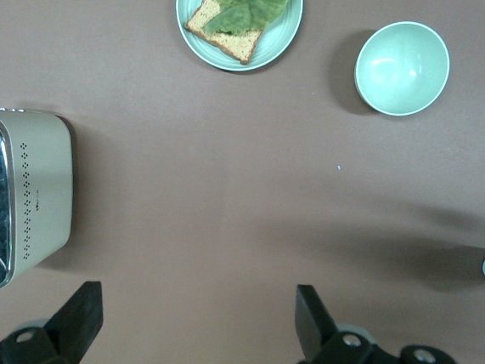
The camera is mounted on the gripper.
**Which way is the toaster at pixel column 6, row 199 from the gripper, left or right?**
left

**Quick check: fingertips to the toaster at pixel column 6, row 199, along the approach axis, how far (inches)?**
roughly 10.2 inches

